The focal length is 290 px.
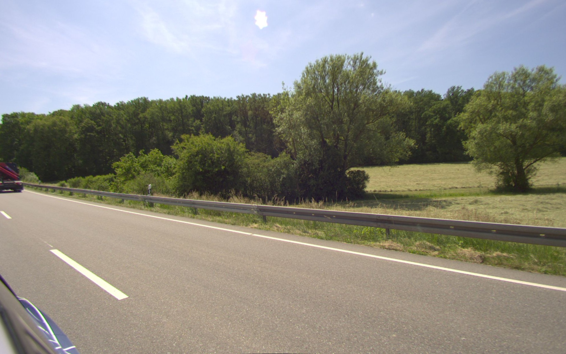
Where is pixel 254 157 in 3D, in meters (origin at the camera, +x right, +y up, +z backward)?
(-2.39, 1.70, -28.81)

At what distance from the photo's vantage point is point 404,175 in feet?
208

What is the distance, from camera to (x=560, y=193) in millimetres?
25215

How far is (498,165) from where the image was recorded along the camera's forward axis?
2973cm

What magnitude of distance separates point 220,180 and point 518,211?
21.3 m

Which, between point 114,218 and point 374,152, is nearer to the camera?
point 114,218

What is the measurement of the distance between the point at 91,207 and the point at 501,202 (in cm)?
2796

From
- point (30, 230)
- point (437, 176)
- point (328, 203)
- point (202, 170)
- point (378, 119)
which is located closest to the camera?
point (30, 230)

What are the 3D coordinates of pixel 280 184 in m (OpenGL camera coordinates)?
(0.16, -0.79, -28.61)

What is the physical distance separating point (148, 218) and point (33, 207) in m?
10.5

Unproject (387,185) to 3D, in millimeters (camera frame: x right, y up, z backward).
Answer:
(16395, -1321, -44279)

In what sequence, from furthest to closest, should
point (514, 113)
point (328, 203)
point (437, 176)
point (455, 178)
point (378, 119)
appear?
point (437, 176), point (455, 178), point (514, 113), point (328, 203), point (378, 119)

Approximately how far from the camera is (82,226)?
9.57 metres

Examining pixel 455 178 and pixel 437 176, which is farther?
pixel 437 176

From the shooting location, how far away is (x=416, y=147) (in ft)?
94.0

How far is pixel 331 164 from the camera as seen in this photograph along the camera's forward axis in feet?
92.7

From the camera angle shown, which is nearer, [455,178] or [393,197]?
[393,197]

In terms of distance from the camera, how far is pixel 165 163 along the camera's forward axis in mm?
39813

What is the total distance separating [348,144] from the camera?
2887 centimetres

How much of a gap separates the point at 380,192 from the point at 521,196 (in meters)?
12.7

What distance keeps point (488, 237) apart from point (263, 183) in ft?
81.6

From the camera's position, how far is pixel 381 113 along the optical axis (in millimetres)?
26342

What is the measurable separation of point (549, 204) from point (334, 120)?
54.1 feet
